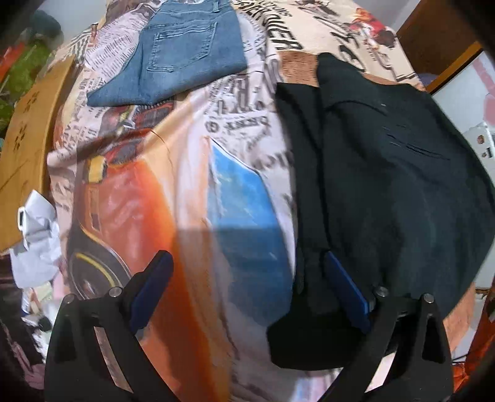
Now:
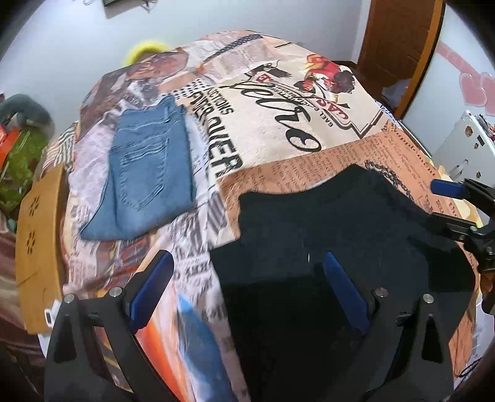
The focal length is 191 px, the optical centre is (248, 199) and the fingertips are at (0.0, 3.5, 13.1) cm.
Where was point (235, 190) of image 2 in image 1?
[293, 66]
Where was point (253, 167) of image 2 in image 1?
[312, 55]
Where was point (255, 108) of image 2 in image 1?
[312, 20]
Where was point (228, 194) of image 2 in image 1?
[285, 67]
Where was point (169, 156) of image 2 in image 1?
[217, 34]
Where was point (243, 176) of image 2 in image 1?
[301, 58]
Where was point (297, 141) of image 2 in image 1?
[347, 56]
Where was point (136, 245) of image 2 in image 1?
[156, 109]
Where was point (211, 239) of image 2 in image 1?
[263, 98]
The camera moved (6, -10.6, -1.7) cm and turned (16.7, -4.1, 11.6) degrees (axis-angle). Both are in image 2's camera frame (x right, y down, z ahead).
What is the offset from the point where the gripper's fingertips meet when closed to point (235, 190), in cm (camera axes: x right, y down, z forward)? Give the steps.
In image 1: (293, 66)
Lens distortion: too large to triangulate
Estimated depth: about 25.3 cm
Right of the camera = (x - centre x) * depth / focal length = (235 - 248) * 25.3 / 191 = -1.7 cm
Down from the camera = (y - centre y) * depth / focal length = (190 - 199) * 25.3 / 191 = -1.2 cm
Offset = (right, down, depth) - fingertips = (-1.7, -1.2, 25.3) - (0.0, 3.5, 13.1) = (-1.7, -4.7, 12.2) cm
Would the fingertips close on that exact spot? no
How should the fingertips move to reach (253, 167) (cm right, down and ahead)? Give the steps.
In image 1: (312, 55)
Lens distortion: too large to triangulate
Estimated depth: about 25.7 cm
Right of the camera = (x - centre x) * depth / focal length = (253 - 248) * 25.7 / 191 = 0.7 cm
Down from the camera = (y - centre y) * depth / focal length = (167 - 199) * 25.7 / 191 = -4.3 cm
Offset = (right, down, depth) - fingertips = (0.7, -4.3, 25.7) - (0.0, 3.5, 13.1) = (0.7, -7.8, 12.6) cm
Would the fingertips close on that exact spot? no
